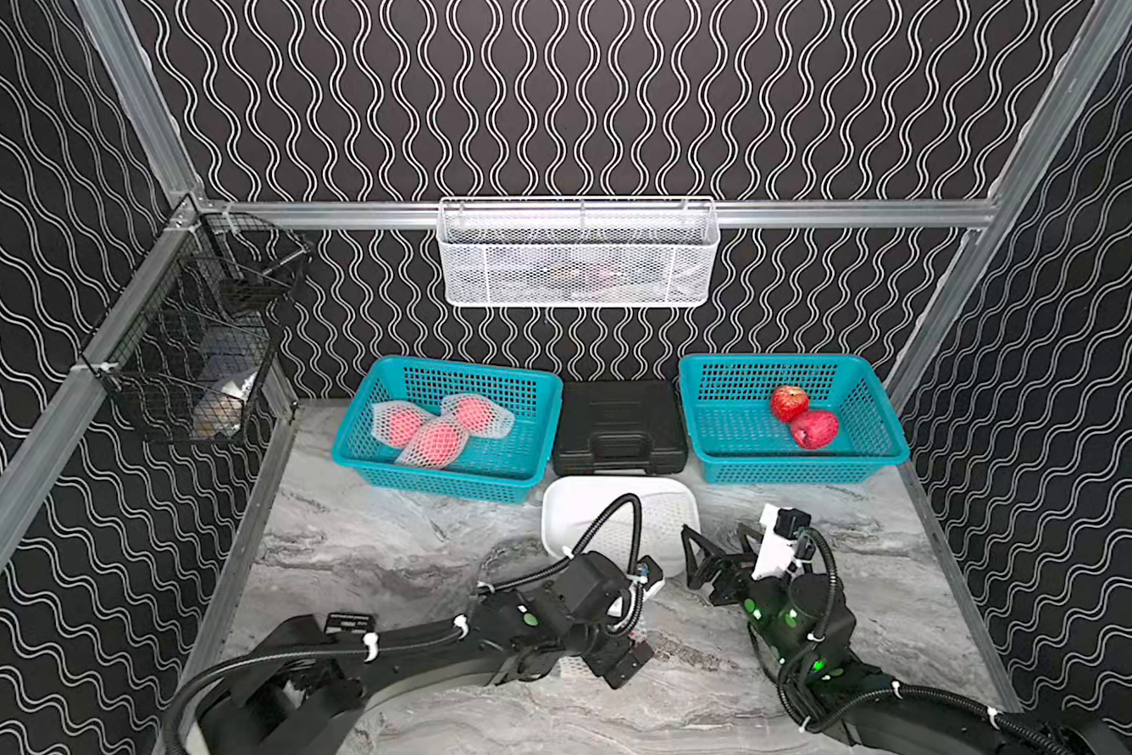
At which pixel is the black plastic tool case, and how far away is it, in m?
(606, 428), 1.114 m
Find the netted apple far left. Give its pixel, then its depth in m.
(395, 420), 1.099 m
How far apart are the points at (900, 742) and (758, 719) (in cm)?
29.7
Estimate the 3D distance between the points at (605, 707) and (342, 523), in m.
0.527
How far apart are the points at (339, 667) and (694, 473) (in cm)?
78.6
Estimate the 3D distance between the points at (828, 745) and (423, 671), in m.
0.602
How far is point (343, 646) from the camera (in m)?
0.483
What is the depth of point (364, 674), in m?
0.473
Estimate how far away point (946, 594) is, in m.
0.977
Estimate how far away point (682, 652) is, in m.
0.919
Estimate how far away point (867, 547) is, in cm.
102.7
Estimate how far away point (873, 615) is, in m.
0.967
